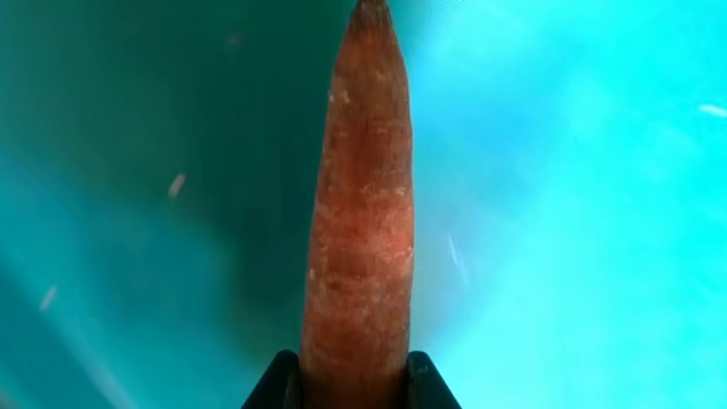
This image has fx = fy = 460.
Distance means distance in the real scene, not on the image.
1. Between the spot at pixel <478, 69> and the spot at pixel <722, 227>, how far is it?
7.5 centimeters
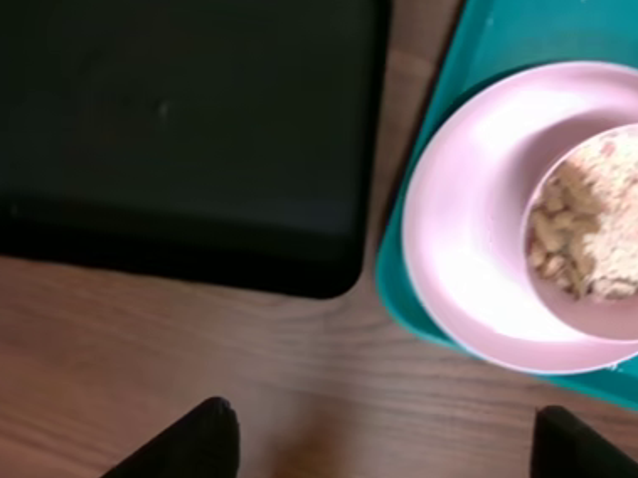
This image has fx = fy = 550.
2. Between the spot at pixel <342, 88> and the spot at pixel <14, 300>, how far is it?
27.0 centimeters
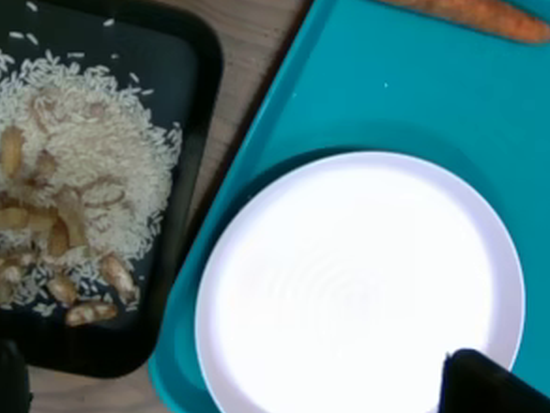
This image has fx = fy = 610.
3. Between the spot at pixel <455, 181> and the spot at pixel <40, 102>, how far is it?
22.5 centimeters
